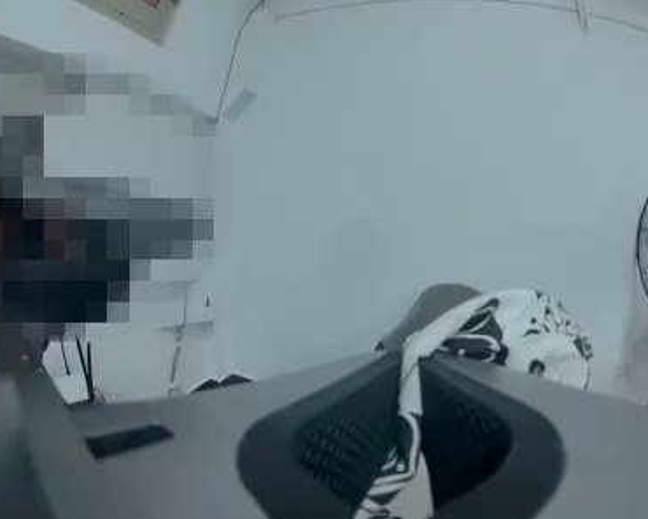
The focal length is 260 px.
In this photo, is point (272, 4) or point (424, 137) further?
point (272, 4)

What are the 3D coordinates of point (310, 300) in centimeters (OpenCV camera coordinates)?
(-6.5, 19.8, 131.1)

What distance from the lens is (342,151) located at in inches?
45.32

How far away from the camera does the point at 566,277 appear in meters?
0.813

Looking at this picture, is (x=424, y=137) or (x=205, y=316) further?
(x=205, y=316)

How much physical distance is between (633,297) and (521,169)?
828 millimetres

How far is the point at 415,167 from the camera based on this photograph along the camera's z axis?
1023mm

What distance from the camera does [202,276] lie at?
1434mm

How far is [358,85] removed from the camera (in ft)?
3.538

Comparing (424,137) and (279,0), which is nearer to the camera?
(424,137)

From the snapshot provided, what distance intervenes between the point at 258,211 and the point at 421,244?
827 millimetres

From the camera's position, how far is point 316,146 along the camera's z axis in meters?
1.202

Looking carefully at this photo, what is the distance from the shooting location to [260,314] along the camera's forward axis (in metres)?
1.449

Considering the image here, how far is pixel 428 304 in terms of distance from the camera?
97.4 cm

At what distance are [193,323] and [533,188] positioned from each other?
172.9cm

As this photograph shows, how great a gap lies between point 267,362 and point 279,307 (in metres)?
0.340

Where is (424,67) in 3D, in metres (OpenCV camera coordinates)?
(0.406, -0.863, 0.937)
